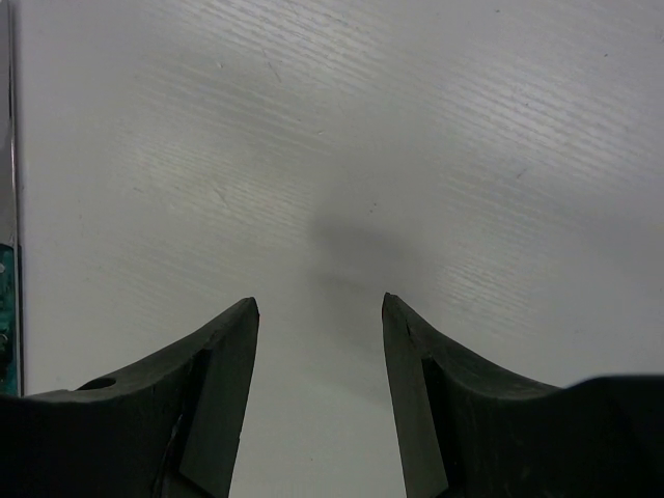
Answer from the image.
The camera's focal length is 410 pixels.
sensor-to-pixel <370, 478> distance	0.241 m
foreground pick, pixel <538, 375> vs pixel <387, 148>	pixel <387, 148>
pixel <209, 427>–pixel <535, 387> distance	0.067 m
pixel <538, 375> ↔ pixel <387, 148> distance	0.135 m
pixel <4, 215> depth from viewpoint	0.213 m
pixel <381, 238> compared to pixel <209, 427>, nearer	pixel <209, 427>
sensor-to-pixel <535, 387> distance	0.068 m
